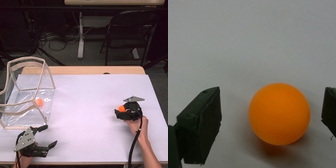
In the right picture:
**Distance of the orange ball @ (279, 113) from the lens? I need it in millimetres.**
93mm.

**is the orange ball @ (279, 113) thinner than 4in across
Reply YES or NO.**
YES.

